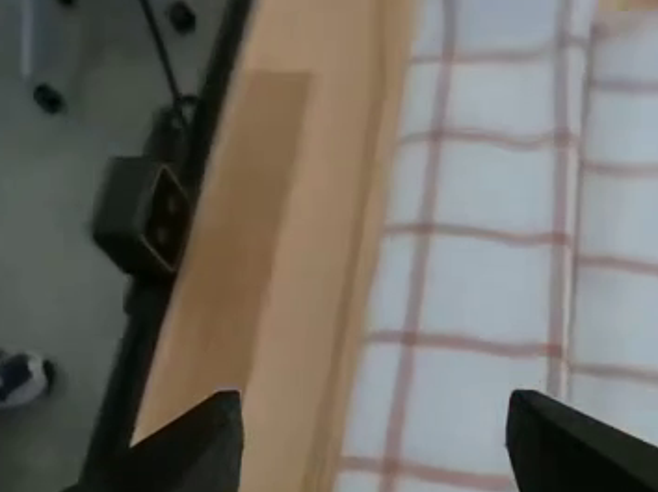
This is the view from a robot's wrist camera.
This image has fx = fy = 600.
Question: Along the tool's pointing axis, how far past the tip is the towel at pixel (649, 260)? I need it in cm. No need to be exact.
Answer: 19

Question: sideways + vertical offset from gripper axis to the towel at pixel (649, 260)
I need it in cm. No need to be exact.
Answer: right: 15, down: 2

